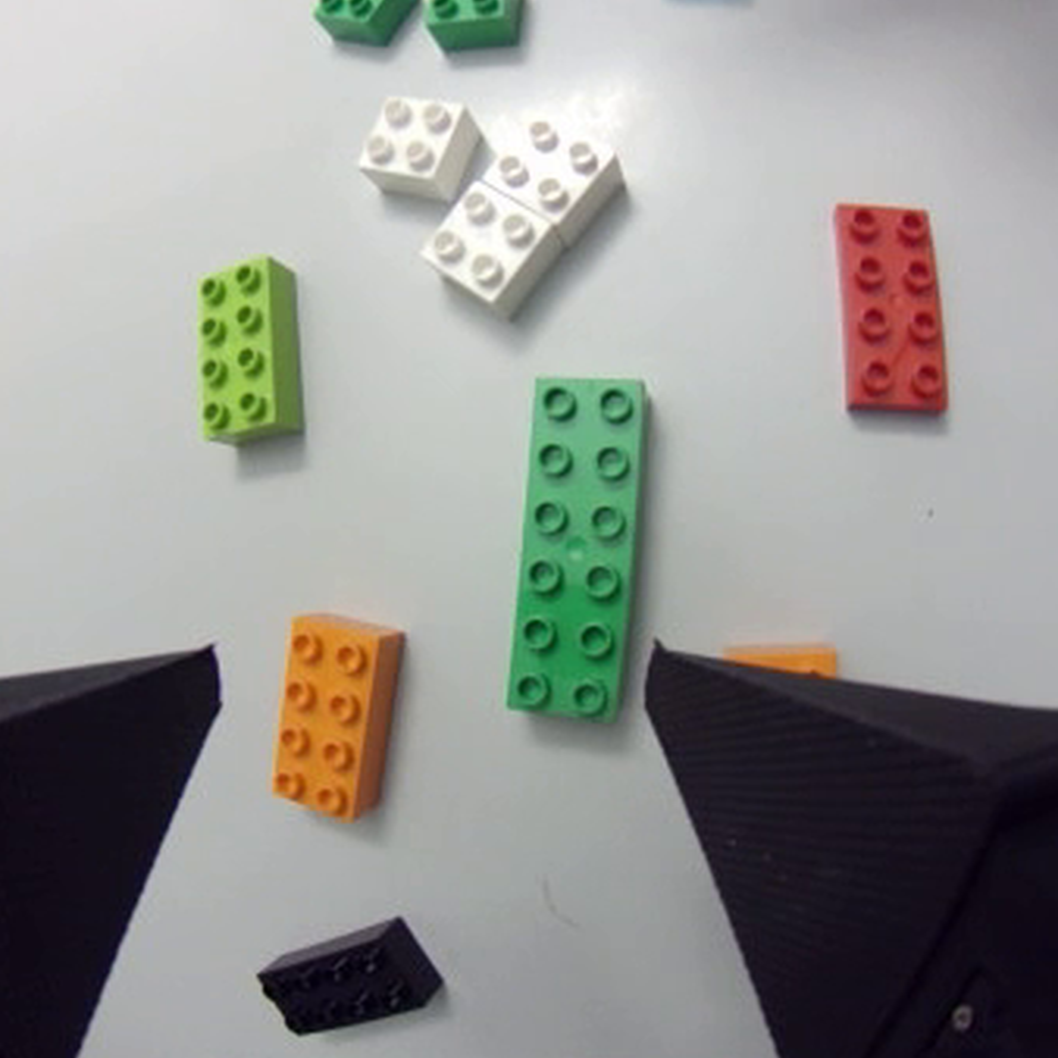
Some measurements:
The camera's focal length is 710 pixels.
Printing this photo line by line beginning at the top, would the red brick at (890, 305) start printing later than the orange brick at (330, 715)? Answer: no
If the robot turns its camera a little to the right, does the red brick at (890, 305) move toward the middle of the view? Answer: yes
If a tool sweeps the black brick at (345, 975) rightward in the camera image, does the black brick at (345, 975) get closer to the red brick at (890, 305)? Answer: yes
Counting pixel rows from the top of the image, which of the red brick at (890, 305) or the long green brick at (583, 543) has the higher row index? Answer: the long green brick
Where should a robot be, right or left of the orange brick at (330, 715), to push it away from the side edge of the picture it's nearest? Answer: left
